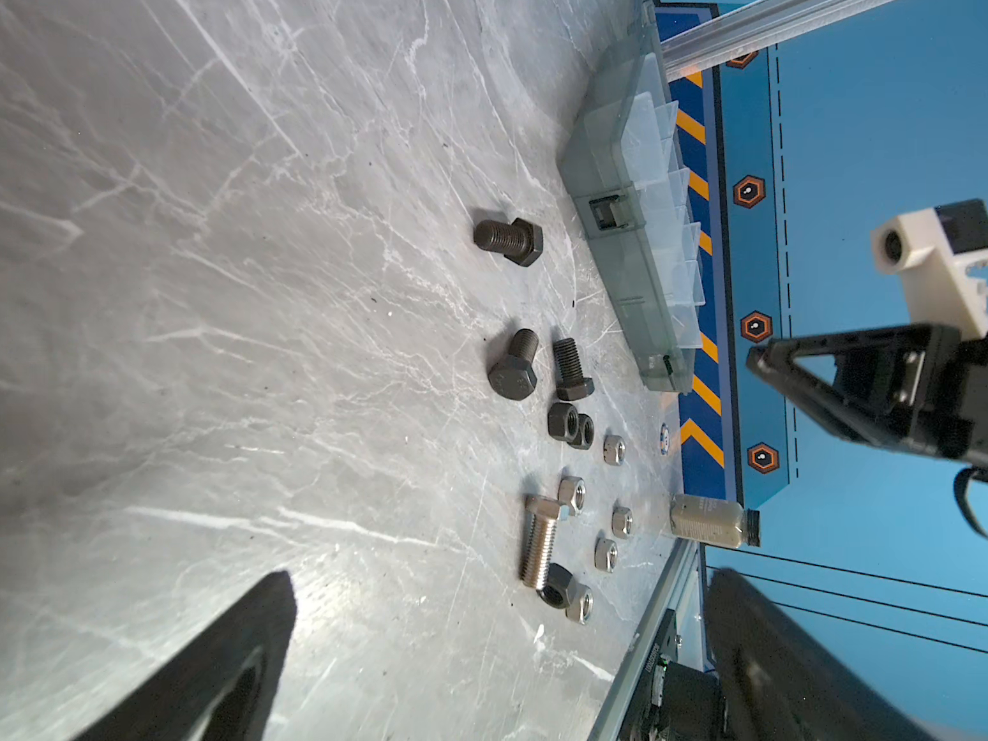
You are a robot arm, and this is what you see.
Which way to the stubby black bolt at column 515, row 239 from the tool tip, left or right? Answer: right
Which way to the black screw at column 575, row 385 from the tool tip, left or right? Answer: right
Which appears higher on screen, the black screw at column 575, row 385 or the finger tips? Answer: The black screw at column 575, row 385
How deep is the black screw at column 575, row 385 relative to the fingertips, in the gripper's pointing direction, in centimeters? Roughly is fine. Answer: 20
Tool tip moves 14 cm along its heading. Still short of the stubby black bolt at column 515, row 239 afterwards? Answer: Yes
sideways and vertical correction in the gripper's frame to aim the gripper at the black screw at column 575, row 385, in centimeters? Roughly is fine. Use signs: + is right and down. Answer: (6, 7)
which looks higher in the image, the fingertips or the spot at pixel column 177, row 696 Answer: The fingertips
